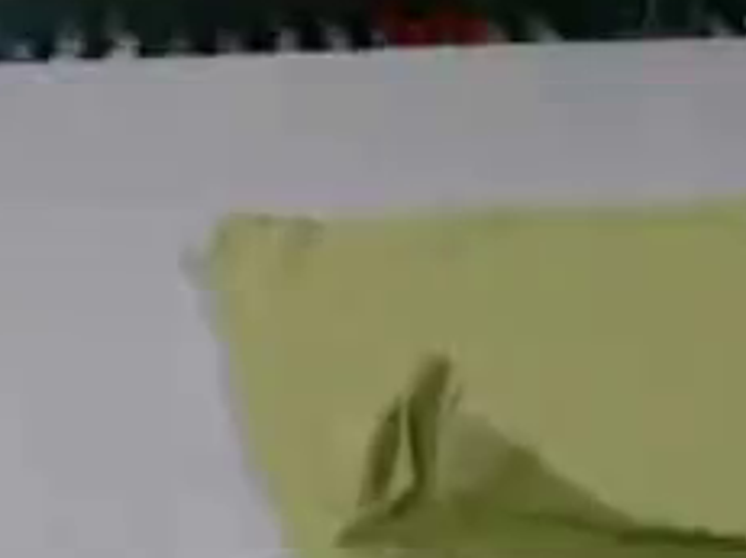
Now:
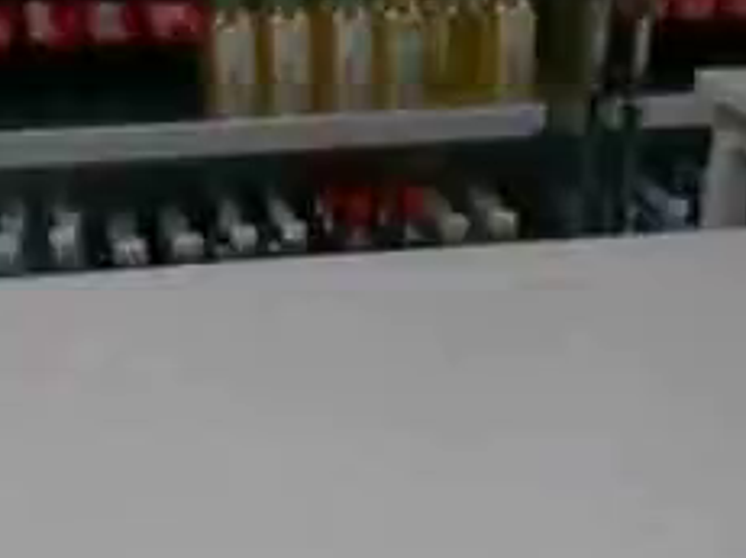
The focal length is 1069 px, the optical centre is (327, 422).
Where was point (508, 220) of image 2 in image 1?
hidden
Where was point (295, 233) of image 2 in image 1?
hidden
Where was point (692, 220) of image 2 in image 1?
out of view
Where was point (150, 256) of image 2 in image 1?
hidden
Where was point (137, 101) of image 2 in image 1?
out of view
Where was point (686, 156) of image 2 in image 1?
out of view
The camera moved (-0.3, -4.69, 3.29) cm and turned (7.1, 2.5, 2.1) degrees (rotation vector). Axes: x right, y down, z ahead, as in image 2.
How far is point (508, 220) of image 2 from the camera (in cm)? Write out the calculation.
Match in image 1: hidden, so can't triangulate
Depth by eye ≈ 143.5 cm
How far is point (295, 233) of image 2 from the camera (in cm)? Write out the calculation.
Match in image 1: hidden, so can't triangulate
Depth by eye ≈ 138.0 cm
